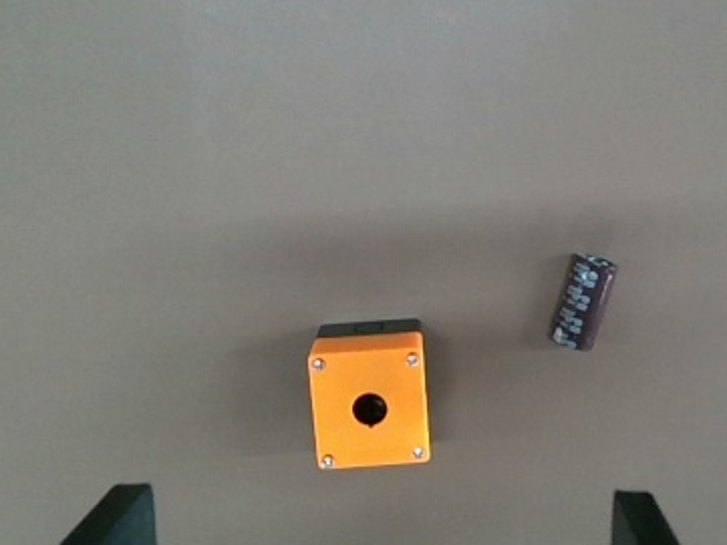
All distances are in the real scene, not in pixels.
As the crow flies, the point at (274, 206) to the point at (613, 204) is nine inches.
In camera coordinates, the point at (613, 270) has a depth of twenty inches.
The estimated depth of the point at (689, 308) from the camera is twenty-one inches.
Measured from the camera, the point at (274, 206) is twenty-one inches away.
